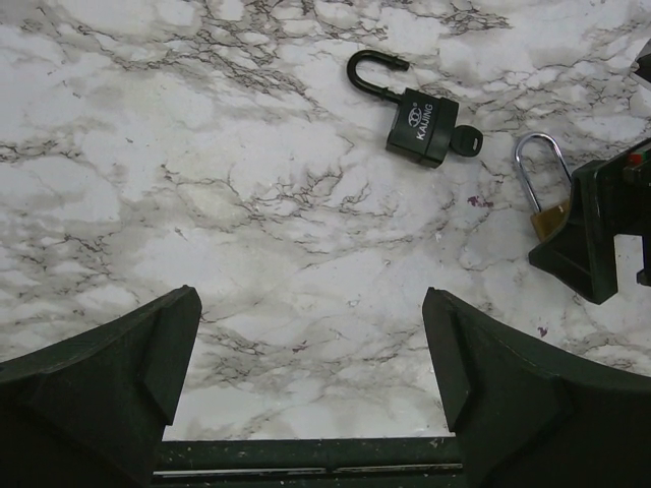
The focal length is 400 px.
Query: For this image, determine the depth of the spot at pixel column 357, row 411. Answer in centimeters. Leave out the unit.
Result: 34
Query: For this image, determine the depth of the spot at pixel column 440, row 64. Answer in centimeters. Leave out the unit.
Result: 36
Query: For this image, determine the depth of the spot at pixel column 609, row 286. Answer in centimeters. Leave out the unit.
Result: 28
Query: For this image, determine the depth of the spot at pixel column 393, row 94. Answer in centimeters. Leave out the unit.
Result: 34
